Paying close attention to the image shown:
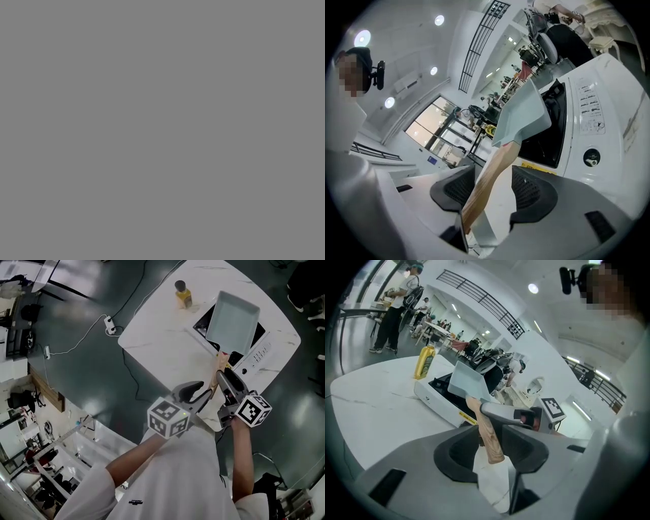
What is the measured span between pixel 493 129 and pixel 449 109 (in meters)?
4.985

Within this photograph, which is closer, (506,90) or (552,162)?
(552,162)

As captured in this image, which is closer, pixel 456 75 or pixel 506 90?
pixel 506 90

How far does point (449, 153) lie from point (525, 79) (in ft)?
15.950

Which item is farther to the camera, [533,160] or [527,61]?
[527,61]

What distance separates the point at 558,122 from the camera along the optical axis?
132 millimetres

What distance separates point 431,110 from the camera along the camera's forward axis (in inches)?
153.90

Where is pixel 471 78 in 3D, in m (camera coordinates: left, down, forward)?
(1.092, -3.063, 4.083)

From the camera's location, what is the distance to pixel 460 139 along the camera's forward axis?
4.150 metres

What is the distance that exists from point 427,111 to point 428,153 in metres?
2.473

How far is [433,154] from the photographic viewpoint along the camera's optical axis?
3152 millimetres

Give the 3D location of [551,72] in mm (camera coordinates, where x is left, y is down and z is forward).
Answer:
(-1788, -1667, 1579)

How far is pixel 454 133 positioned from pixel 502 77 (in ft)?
14.995

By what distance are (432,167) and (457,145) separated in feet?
5.513

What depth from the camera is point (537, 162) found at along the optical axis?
0.132 m

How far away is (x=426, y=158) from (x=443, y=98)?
150.07 inches

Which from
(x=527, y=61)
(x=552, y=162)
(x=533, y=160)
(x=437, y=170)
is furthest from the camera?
(x=437, y=170)

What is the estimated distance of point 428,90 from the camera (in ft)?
12.079

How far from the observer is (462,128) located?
4.421 metres

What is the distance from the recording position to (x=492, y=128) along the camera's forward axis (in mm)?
382

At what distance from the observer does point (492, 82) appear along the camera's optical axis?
4927 mm

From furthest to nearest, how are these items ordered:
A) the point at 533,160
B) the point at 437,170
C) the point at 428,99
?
the point at 428,99 → the point at 437,170 → the point at 533,160

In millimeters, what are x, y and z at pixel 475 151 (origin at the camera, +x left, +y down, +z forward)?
(728, 1095, 3728)
